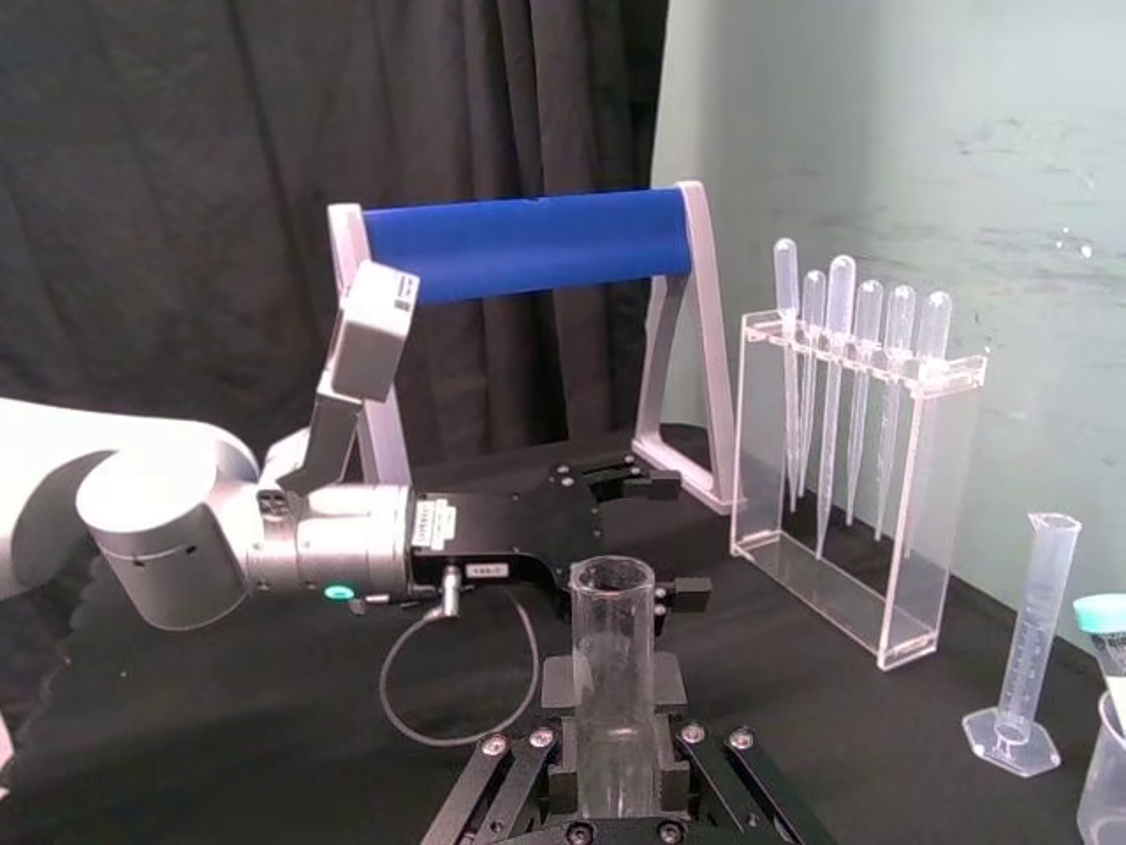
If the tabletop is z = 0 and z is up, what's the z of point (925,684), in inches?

about 0.0 inches

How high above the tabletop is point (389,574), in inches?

about 4.5 inches

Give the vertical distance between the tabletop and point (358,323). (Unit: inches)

about 9.7 inches

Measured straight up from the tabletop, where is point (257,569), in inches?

about 5.0 inches

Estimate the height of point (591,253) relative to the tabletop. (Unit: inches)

about 9.0 inches

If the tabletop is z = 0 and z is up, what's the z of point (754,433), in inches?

about 3.9 inches

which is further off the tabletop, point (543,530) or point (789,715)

point (543,530)

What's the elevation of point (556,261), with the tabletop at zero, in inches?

about 8.9 inches

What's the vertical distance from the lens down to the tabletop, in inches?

about 11.8 inches

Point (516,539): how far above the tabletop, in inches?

about 4.8 inches

